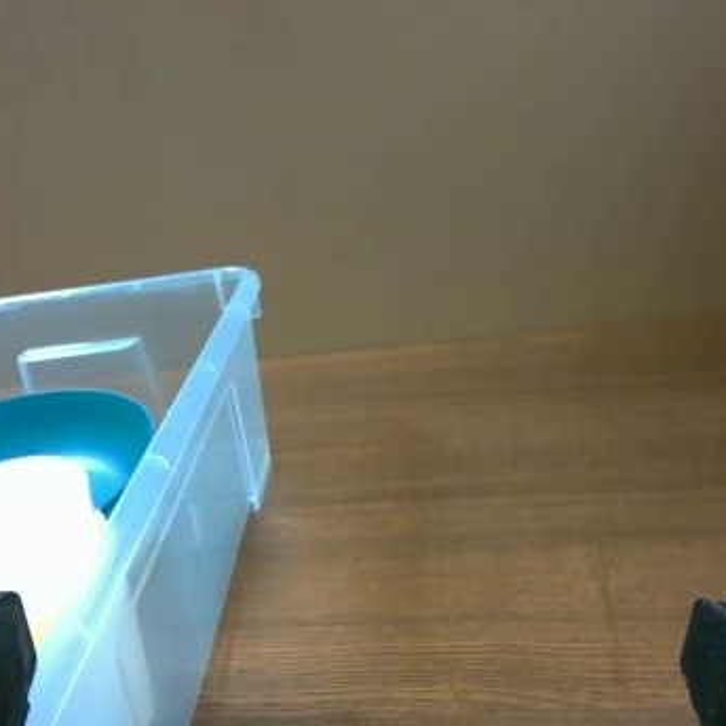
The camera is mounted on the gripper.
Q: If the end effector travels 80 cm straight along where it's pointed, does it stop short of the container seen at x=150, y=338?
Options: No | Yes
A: No
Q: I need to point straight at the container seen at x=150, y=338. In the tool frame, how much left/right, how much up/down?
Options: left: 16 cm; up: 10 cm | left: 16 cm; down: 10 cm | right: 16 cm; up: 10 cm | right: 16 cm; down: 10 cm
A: left: 16 cm; down: 10 cm
